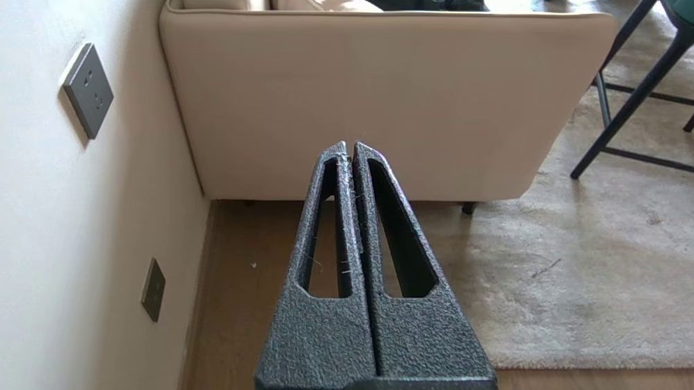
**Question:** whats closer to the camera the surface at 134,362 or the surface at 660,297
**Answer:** the surface at 134,362

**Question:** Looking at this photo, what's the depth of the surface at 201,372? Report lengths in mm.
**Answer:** about 1034 mm

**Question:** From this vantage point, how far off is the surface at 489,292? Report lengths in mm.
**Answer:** about 1219 mm

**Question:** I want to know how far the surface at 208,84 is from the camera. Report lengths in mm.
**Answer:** about 862 mm

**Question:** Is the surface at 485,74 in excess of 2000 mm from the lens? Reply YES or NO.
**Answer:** NO

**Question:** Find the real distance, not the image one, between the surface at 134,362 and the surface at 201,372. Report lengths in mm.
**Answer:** about 380 mm

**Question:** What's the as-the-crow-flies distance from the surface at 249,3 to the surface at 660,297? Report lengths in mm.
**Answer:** about 1246 mm

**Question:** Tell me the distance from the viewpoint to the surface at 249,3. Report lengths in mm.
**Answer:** about 798 mm

